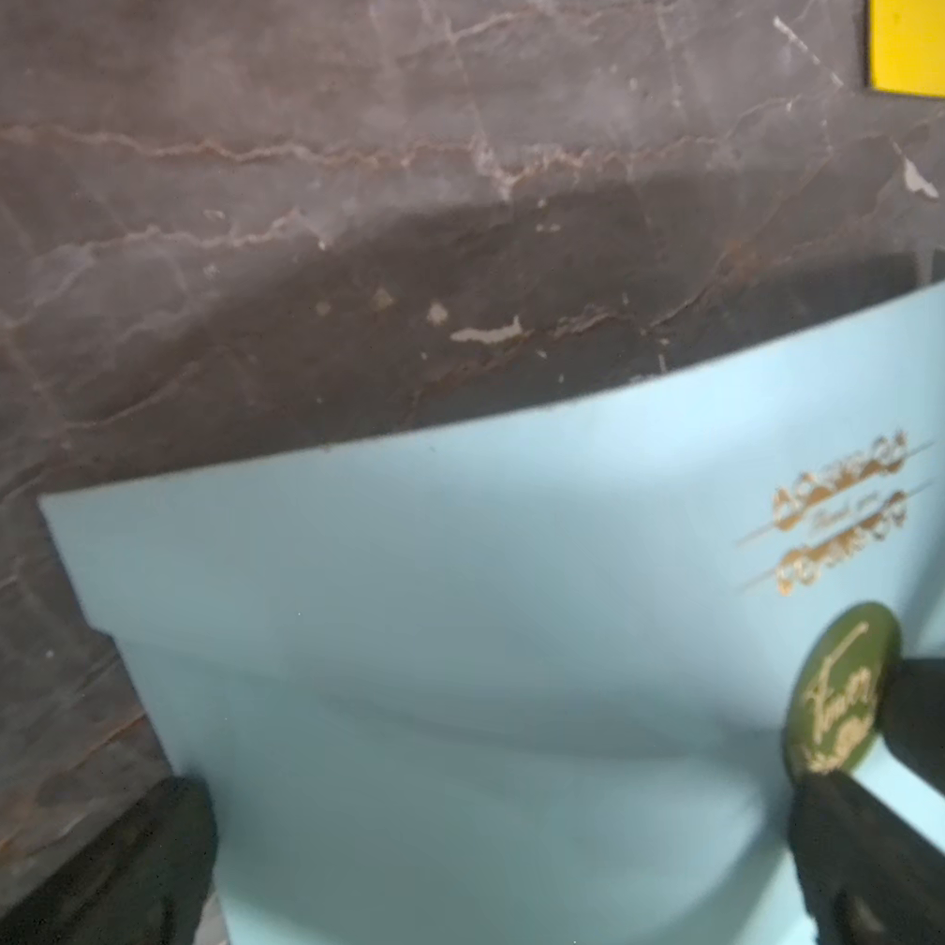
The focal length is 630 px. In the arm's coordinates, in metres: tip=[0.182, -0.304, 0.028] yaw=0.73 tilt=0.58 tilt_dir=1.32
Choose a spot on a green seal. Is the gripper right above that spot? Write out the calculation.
Green seal: pixel (833, 717)
Where the gripper would land: (440, 722)
Error right in the image ≈ 0.051 m
Error up in the image ≈ 0.008 m
Image right, in the arm's axes = (cos(yaw), sin(yaw)) = (cos(0.73), sin(0.73)) = (0.745, 0.667)
Image up, in the arm's axes = (-sin(yaw), cos(yaw)) = (-0.667, 0.745)
Move = error right × image right + error up × image up = 0.051 × (0.745, 0.667) + 0.008 × (-0.667, 0.745) = (0.033, 0.040) m
Goal = tip + move = (0.182, -0.304) + (0.033, 0.040) = (0.215, -0.264) m
Length of the move = √(0.033² + 0.040²) = 0.052 m
Lined up (within 0.02 m)? 0.052 ≥ 0.02, so no
